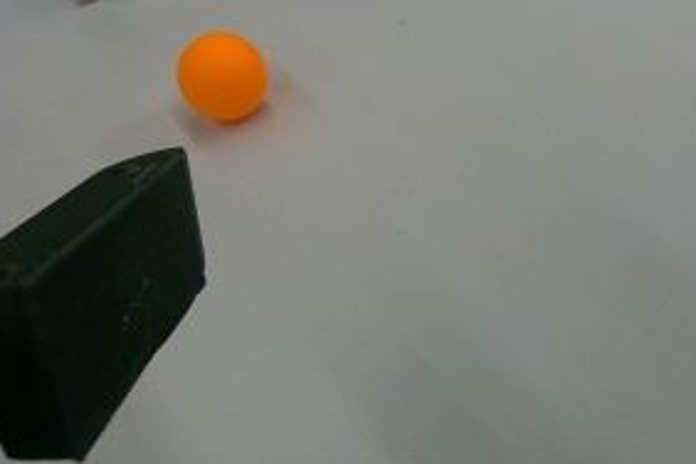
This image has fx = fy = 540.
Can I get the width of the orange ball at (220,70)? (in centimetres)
~3.8 centimetres
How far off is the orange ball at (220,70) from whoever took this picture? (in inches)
~9.2 inches
